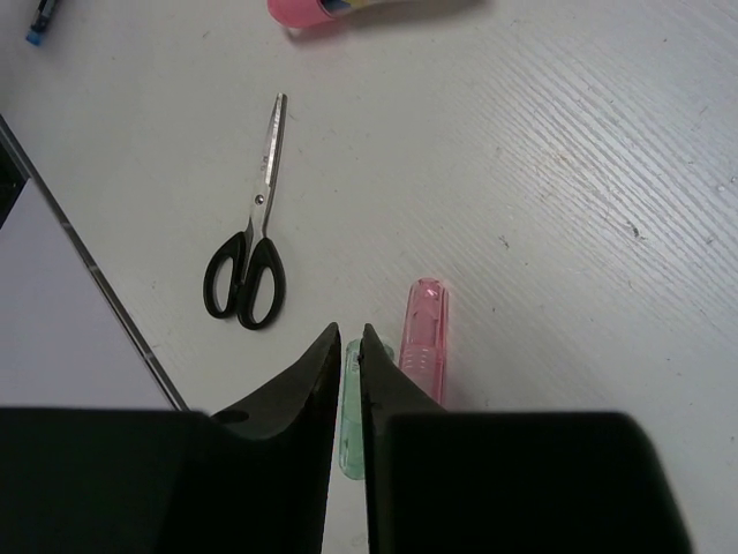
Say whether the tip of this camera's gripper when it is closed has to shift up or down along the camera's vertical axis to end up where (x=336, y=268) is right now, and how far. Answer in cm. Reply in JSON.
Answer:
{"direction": "up", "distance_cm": 2.6}

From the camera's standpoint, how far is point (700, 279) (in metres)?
0.207

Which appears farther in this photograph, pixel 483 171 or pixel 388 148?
pixel 388 148

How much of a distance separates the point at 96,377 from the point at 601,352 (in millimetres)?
382

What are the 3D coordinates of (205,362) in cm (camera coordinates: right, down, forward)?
(-12.0, 5.8, 33.0)

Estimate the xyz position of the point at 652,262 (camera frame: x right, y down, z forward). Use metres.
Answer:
(0.136, -0.010, 0.215)

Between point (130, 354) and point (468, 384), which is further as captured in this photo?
point (130, 354)

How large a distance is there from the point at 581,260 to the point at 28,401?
0.483 meters

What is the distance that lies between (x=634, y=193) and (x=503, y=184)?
0.063 metres

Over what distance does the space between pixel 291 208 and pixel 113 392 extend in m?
0.223

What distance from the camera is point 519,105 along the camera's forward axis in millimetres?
239

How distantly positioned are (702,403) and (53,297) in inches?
18.96

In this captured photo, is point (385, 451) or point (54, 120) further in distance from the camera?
point (54, 120)

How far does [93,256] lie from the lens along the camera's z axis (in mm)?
381

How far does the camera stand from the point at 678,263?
0.211 metres

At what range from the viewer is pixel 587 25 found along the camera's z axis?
226mm

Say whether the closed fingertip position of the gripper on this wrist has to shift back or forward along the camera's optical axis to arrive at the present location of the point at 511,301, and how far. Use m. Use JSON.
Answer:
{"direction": "forward", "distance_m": 0.093}

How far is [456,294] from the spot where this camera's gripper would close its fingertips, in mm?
119

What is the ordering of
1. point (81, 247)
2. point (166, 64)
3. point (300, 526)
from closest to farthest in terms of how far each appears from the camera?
point (300, 526) → point (166, 64) → point (81, 247)

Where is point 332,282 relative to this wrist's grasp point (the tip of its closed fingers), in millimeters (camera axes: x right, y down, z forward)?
(-17, -18, 137)

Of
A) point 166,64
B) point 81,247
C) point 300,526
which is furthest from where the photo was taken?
point 81,247

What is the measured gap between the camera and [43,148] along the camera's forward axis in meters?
0.409

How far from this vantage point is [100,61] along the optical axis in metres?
0.375

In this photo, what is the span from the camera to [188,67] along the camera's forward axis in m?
0.335

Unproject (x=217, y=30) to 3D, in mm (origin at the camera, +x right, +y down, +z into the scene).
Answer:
(-110, -183, 324)

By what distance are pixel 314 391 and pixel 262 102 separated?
268mm

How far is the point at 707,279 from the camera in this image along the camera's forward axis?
0.206m
